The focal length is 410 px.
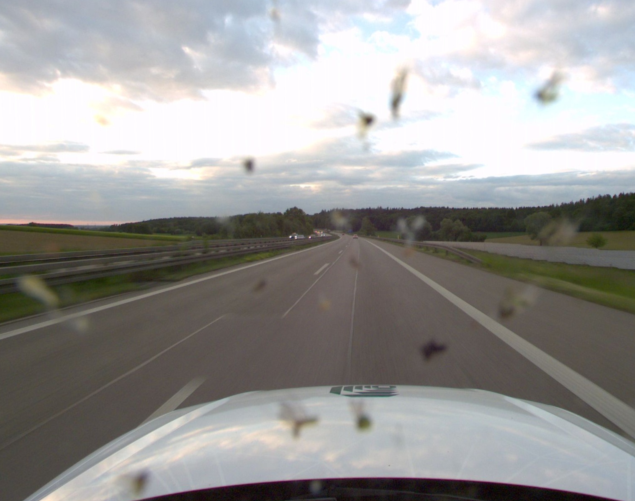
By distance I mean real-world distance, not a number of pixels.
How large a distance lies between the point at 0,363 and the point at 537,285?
11.8 metres

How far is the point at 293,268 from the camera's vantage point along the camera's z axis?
18.8 m

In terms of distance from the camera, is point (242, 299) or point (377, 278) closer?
point (242, 299)

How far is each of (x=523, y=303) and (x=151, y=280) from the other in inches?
497

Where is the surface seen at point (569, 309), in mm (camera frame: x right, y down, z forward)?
(4891, 1124, 7425)

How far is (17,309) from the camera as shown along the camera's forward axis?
8.96 meters

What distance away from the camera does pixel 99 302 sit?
397 inches

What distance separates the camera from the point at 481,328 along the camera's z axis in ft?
20.6

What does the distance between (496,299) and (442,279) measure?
401cm

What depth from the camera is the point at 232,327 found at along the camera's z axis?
7090 millimetres

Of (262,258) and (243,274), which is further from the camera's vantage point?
(262,258)

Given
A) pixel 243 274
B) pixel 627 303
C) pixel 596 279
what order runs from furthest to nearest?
pixel 243 274
pixel 596 279
pixel 627 303

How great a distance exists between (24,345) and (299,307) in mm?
4460

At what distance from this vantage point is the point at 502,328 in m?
6.18

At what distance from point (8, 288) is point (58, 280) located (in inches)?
55.4

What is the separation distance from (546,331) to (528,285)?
579cm

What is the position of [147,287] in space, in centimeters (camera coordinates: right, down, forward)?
(-519, 112, 1332)

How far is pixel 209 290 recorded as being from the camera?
1182 cm

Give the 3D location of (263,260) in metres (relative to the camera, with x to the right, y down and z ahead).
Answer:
(-3.15, 0.57, 25.75)

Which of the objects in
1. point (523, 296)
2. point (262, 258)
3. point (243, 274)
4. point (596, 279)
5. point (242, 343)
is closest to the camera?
point (242, 343)

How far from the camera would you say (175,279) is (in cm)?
1541

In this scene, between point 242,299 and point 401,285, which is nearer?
point 242,299

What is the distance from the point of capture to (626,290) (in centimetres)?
1000
